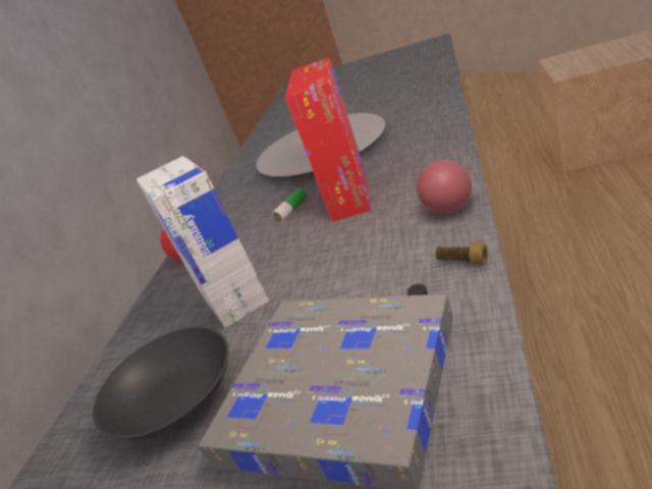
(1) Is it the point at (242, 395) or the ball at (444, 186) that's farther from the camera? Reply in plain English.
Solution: Of the point at (242, 395) and the ball at (444, 186), the more remote from the camera is the ball at (444, 186).
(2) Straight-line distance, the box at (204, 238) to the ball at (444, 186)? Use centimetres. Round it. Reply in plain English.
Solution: Measured in 3D, the distance from the box at (204, 238) to the ball at (444, 186) is 29 centimetres.
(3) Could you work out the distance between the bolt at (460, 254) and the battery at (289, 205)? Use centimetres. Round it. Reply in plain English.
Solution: The estimated distance from the battery at (289, 205) to the bolt at (460, 254) is 33 centimetres.
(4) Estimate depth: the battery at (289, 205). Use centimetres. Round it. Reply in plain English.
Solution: Measured from the camera, the battery at (289, 205) is 83 centimetres away.
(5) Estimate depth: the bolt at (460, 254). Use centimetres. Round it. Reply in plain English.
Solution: The camera is separated from the bolt at (460, 254) by 58 centimetres.
